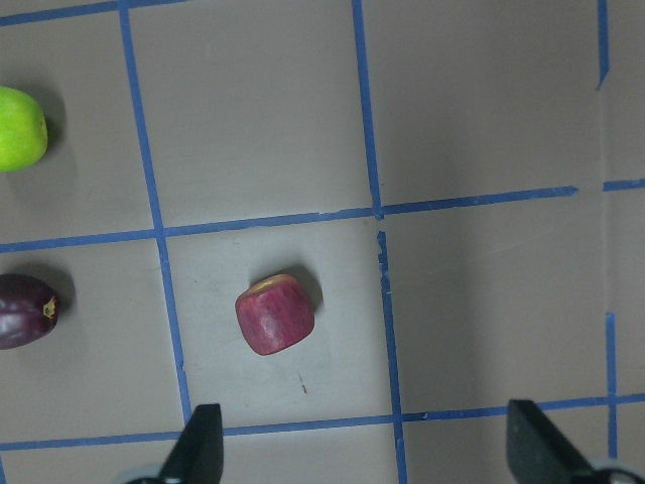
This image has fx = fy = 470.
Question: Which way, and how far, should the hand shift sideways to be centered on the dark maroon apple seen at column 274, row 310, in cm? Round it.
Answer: Close to 6 cm left.

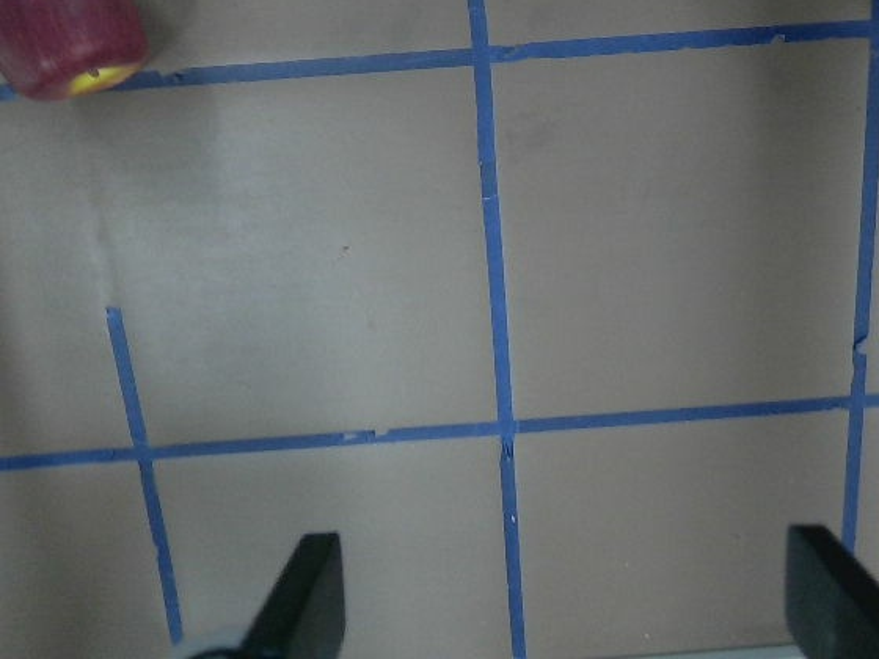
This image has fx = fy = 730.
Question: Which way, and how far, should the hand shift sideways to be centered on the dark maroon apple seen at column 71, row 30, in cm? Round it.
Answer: Close to 23 cm left.

